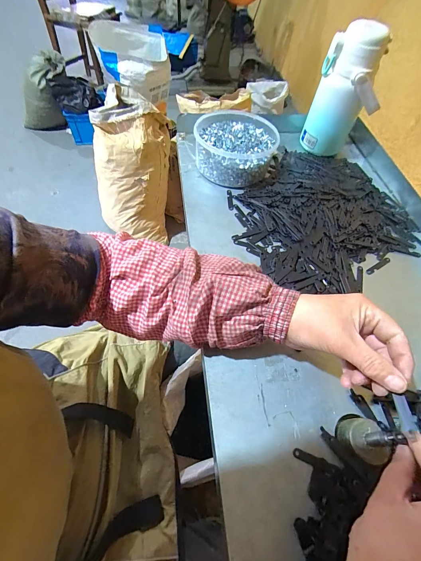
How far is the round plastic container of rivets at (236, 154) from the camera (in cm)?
50.9
